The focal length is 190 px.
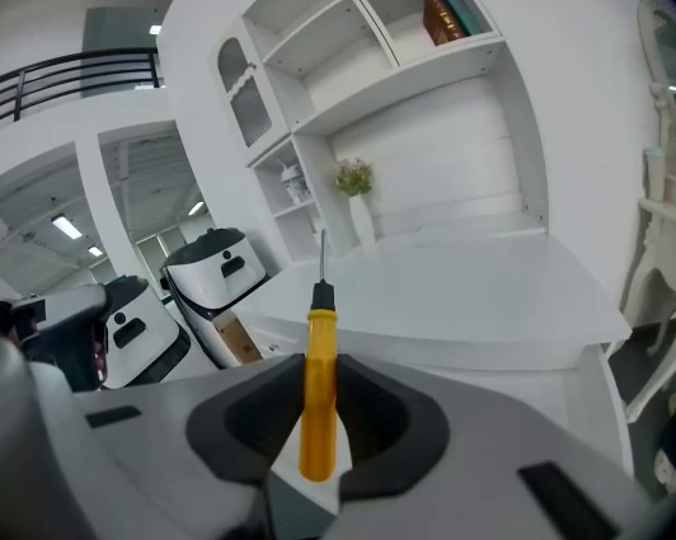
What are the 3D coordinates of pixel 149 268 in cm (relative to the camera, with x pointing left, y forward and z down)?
(529.2, 397.3, 3.3)

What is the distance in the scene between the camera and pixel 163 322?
73.3cm

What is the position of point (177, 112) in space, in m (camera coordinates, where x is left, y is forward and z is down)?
(1.485, 1.106, -1.480)

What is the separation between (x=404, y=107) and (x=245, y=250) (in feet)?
3.681

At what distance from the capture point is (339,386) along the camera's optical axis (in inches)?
3.96

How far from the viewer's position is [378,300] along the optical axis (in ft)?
1.444

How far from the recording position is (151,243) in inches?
159.69

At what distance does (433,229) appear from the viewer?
2.225 feet

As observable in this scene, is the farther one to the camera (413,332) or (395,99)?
(395,99)

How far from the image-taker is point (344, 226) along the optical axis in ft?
2.628

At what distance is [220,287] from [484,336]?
1.128 m

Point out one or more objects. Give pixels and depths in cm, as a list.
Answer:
- screwdriver [318, 386]: 10.1 cm

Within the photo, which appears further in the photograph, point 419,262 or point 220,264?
point 220,264

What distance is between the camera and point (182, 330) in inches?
33.24

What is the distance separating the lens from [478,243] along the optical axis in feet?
1.595

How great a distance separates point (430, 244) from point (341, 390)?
595mm

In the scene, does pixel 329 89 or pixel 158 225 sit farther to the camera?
pixel 158 225

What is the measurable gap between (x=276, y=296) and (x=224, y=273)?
553 millimetres
